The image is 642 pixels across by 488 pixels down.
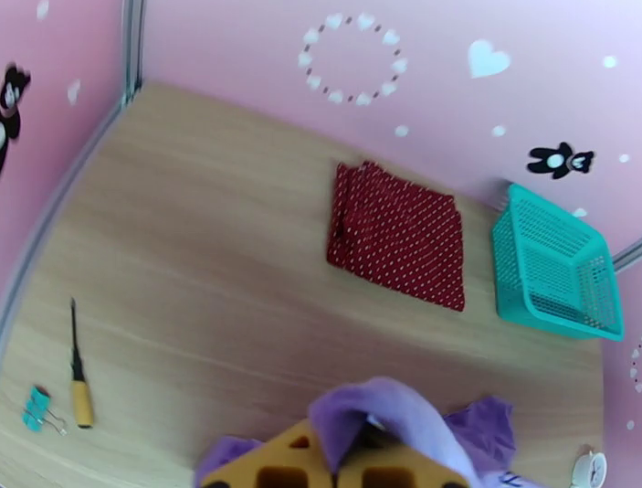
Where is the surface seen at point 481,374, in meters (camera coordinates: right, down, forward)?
(0.257, 0.208, 0.549)

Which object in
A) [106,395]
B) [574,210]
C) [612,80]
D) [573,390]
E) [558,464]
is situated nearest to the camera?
[106,395]

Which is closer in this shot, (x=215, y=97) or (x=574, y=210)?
(x=215, y=97)

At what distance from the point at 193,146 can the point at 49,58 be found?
28.1cm

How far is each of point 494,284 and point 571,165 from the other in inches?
11.09

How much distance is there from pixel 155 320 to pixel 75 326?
0.109 m

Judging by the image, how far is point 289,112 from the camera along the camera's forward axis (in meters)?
0.651

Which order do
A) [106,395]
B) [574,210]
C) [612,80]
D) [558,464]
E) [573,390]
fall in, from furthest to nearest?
[574,210] → [573,390] → [558,464] → [612,80] → [106,395]

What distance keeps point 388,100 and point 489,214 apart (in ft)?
1.048

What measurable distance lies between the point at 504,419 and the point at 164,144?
0.683 m

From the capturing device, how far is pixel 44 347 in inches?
14.15

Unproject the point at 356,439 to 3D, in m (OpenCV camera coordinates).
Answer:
(0.008, 0.044, 0.079)

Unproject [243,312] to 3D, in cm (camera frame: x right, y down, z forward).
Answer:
(-9.9, 8.6, 47.6)

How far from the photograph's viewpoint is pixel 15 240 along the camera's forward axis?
0.408 metres

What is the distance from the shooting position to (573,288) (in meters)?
0.731

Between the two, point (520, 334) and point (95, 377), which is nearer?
point (95, 377)

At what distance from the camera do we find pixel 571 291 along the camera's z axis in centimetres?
72.3

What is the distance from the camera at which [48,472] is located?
28.9 cm

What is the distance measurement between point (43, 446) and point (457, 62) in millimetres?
773

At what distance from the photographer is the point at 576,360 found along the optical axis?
25.19 inches

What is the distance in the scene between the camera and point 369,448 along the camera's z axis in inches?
2.89

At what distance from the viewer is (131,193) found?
1.623 ft
